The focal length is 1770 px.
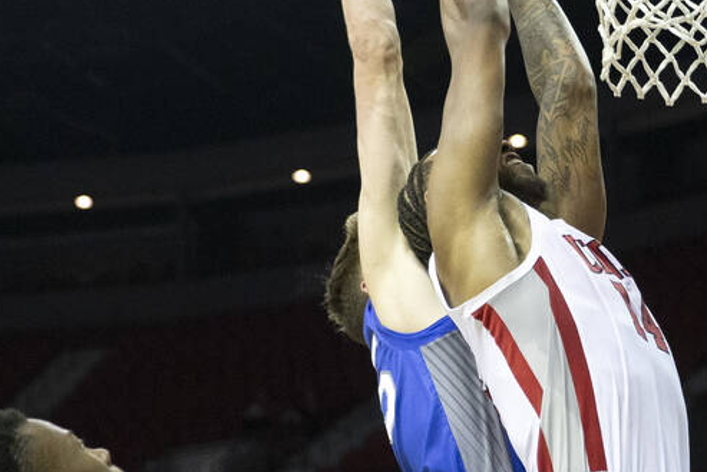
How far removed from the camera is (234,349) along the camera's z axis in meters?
21.5

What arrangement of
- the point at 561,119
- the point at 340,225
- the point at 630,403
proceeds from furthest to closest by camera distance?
the point at 340,225
the point at 561,119
the point at 630,403

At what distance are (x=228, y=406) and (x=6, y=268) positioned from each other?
444cm

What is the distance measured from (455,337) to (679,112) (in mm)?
17735

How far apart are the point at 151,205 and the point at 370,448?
5562 mm

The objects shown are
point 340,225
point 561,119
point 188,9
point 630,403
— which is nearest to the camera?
point 630,403

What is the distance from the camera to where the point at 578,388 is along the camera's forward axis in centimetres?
301

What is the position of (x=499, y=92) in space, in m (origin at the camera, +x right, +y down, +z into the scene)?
(0.25, -0.25, 3.07)

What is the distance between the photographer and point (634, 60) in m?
5.07

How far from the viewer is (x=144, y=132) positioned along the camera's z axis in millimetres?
22687

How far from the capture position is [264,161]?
22.5 meters

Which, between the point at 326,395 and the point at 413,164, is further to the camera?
the point at 326,395

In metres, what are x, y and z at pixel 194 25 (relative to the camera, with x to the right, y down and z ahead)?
(-1.72, -2.29, 19.73)

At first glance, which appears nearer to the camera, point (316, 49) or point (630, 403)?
point (630, 403)

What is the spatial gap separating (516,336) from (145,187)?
20.1 m

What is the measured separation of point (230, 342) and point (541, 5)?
1792 cm

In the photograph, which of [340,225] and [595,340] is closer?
[595,340]

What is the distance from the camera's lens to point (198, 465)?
20161 millimetres

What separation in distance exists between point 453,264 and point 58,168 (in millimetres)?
20357

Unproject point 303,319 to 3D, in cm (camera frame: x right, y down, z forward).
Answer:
(-60, 100, 2141)

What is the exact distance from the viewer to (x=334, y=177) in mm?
22452

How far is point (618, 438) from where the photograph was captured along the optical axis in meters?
2.98

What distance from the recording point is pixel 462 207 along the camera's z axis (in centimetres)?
310
